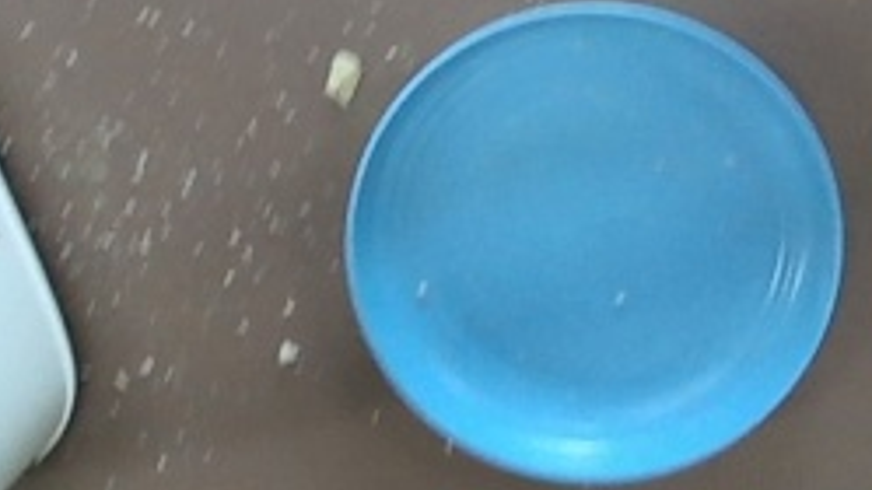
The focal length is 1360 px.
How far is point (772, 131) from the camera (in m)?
0.542
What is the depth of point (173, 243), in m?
0.574
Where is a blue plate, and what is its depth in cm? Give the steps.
Position in the image: (597, 204)
Opposite edges: (348, 243), (842, 243)
Span in the image = 842 - 348 = 494 px
Real span ≈ 19.8 cm
Depth = focal length * real span / span in the image = 1360 * 19.8 / 494 = 54.5 cm
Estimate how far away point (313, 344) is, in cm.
57.8
